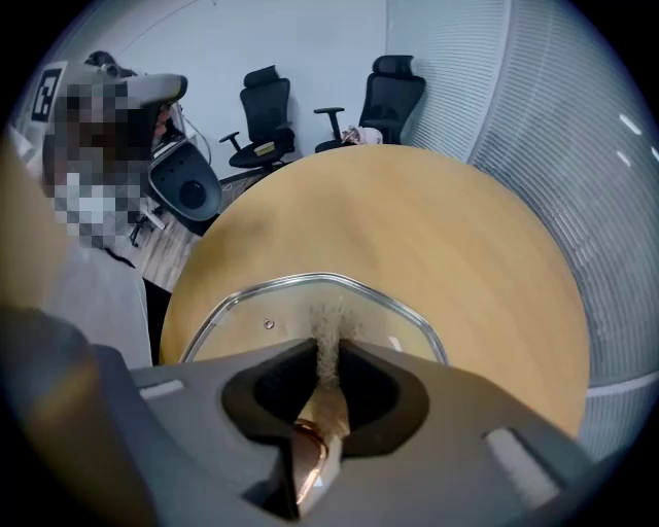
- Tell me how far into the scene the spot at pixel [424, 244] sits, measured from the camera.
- 21.0 cm.
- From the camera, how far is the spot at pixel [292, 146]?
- 120.9 cm.
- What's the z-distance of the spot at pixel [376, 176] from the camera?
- 30.3 cm.
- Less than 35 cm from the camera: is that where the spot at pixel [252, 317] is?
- Yep.
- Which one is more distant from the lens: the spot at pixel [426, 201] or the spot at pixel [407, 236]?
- The spot at pixel [426, 201].
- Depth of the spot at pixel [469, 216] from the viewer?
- 24.5 cm.
